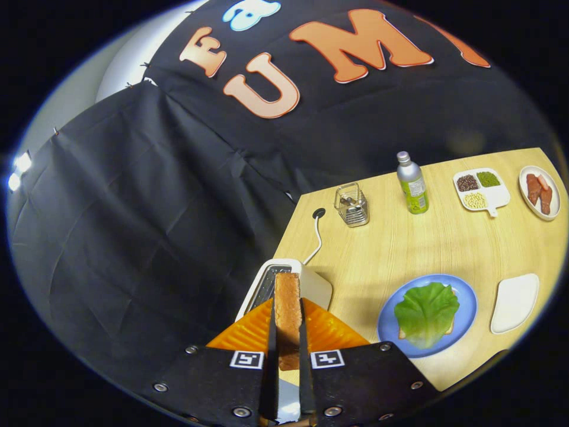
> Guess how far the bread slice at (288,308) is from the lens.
4.2in.
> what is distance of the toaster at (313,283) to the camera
14.3in.
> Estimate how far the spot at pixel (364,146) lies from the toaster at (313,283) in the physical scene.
23.7in.
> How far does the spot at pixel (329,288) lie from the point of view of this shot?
16.3in.
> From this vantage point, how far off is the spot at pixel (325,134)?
27.4in.
